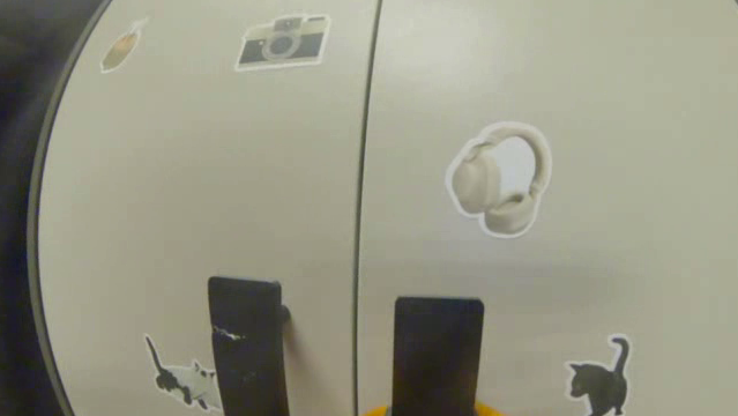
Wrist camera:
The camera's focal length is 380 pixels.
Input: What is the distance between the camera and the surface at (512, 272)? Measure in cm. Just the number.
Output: 13.8
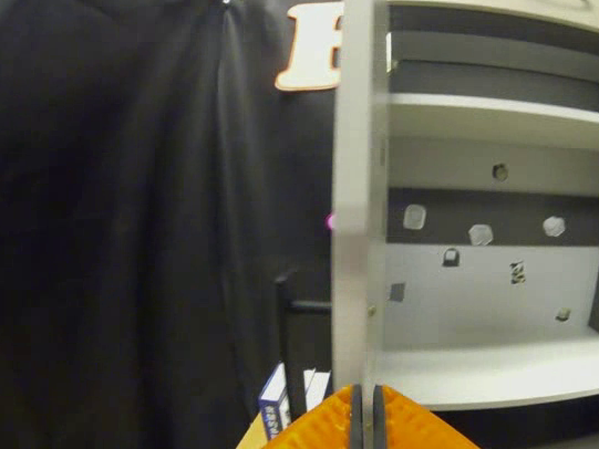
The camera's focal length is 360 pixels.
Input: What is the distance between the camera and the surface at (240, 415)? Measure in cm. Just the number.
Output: 93.6
